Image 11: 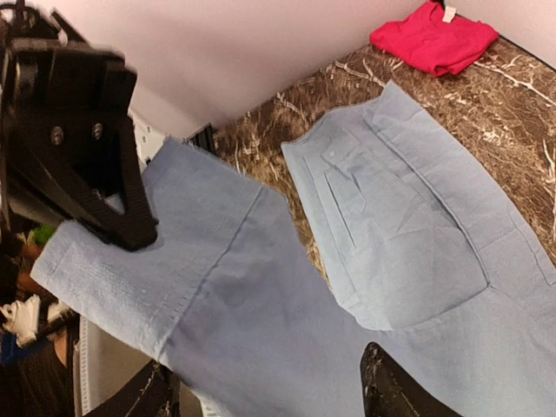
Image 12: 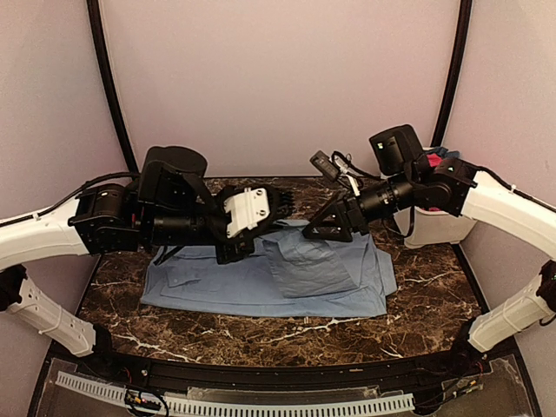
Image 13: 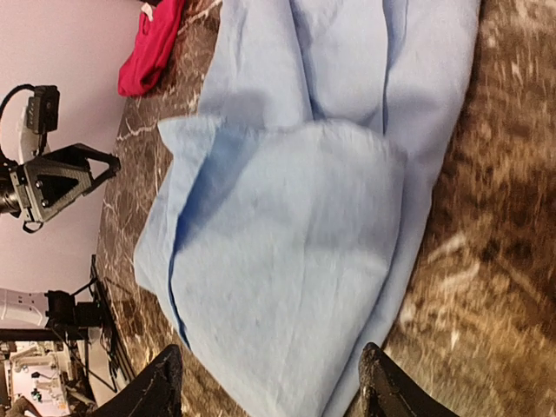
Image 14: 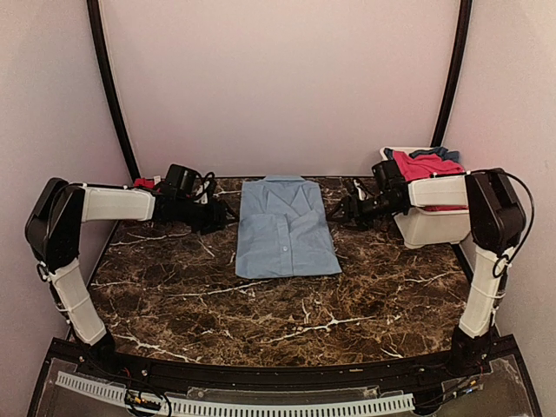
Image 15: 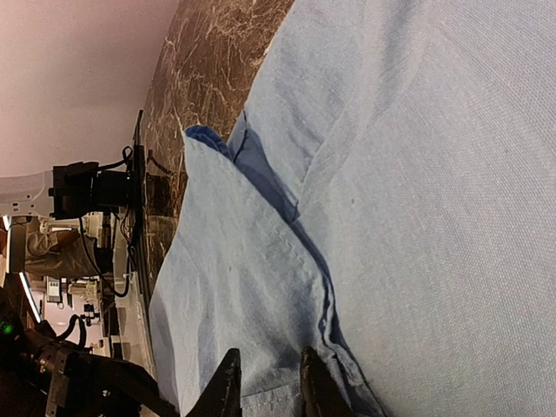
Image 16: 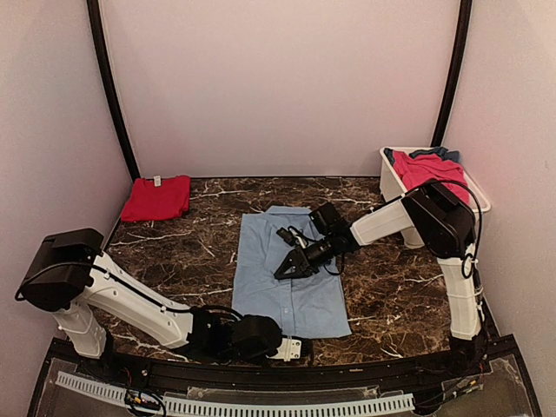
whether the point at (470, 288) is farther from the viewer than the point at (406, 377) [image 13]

Yes.

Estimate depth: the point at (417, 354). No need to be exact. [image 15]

7 cm.

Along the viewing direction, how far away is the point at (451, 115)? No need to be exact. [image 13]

12 cm.

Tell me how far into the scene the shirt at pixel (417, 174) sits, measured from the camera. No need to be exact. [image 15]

7 cm.

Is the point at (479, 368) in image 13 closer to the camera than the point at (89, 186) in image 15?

Yes.

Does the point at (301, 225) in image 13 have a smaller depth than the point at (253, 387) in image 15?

No.

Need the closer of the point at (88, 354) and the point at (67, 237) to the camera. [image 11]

The point at (67, 237).

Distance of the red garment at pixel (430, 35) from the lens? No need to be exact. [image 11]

50 cm.

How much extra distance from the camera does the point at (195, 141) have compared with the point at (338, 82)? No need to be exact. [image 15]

7 cm.

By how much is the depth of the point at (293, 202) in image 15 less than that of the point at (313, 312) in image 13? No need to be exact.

3 cm.

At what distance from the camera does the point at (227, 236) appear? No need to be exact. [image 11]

11 cm.

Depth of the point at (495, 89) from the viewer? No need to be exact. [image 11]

40 cm.

